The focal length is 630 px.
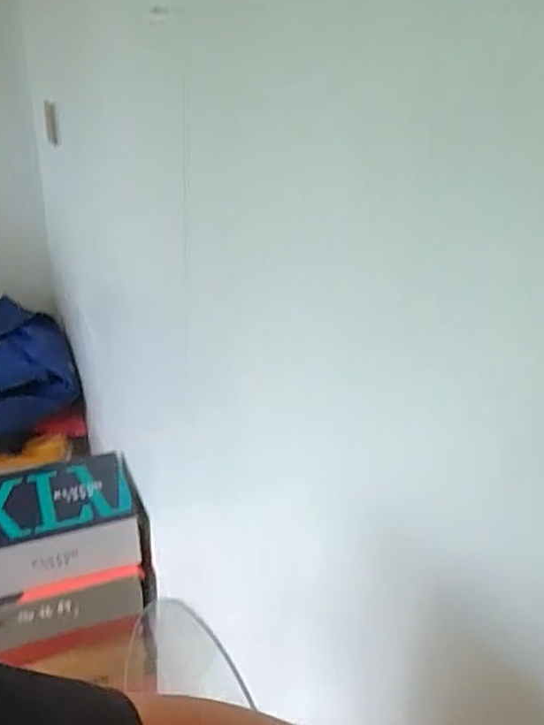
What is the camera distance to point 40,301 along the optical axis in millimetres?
1963

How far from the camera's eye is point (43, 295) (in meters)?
1.95

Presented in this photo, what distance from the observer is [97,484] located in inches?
48.30

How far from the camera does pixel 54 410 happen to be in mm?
1716

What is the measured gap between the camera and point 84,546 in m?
1.13

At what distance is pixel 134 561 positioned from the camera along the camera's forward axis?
3.858ft

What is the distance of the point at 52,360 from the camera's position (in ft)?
5.86

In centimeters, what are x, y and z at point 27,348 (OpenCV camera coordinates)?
(-71.0, -3.9, 177.5)

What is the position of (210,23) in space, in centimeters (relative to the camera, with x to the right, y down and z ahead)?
(-8.5, -45.2, 87.4)

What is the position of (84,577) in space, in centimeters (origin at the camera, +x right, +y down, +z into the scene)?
(-36.2, 41.8, 116.4)

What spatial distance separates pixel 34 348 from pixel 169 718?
163.8cm

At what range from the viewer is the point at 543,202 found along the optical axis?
0.79 metres

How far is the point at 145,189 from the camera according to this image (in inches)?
59.13
